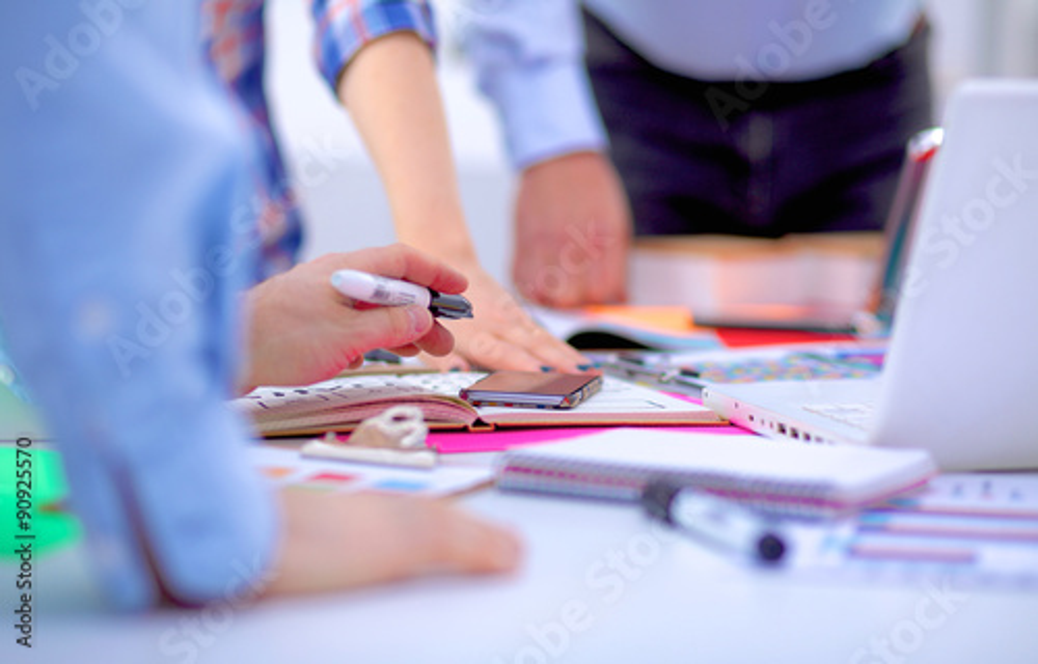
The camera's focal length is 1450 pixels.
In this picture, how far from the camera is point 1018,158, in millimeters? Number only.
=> 749
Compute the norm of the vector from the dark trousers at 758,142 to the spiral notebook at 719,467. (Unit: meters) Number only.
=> 1.125
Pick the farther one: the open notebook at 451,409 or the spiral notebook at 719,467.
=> open notebook
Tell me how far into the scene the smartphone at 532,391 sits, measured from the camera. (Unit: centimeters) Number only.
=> 96.4
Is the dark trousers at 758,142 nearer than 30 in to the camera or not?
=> No
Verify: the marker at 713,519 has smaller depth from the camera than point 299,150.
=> Yes
